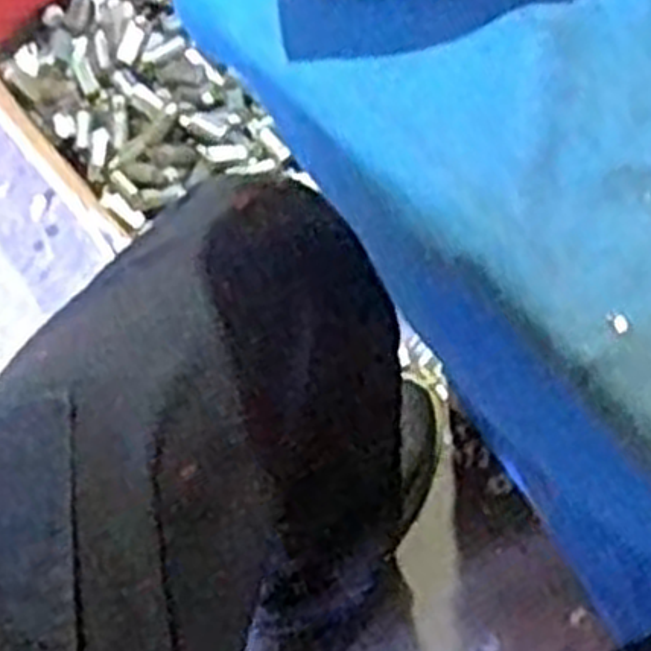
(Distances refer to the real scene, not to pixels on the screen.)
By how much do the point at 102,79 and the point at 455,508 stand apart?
48.0 cm

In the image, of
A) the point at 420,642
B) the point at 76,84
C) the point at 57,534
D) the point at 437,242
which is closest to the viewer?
the point at 437,242

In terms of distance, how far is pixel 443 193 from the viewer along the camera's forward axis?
34.9 centimetres

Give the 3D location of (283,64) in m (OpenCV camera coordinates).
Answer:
(-0.013, -0.081, 0.368)

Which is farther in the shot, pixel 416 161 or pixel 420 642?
pixel 420 642

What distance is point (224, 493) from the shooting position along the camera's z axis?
48.5cm

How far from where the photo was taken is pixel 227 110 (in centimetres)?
101.8

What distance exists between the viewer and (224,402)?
48.5 cm

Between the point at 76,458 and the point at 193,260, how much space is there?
0.101m

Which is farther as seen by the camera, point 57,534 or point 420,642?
point 420,642

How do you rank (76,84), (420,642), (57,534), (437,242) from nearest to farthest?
1. (437,242)
2. (57,534)
3. (420,642)
4. (76,84)

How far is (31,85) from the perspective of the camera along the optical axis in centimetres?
104.8

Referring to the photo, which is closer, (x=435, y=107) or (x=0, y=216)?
(x=435, y=107)

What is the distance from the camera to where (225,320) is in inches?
19.52

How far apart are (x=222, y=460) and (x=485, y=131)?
197 millimetres

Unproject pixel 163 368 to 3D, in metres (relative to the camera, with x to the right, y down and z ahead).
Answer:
(-0.065, 0.017, 0.484)

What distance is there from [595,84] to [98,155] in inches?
29.04

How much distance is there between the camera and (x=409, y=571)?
95.9cm

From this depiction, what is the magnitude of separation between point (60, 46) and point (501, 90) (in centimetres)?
79.8

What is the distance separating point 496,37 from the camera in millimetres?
360

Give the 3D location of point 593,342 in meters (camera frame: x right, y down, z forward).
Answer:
(0.075, 0.005, 0.326)

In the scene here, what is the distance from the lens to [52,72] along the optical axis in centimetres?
105.8

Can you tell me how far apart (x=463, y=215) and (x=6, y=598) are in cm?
21.8
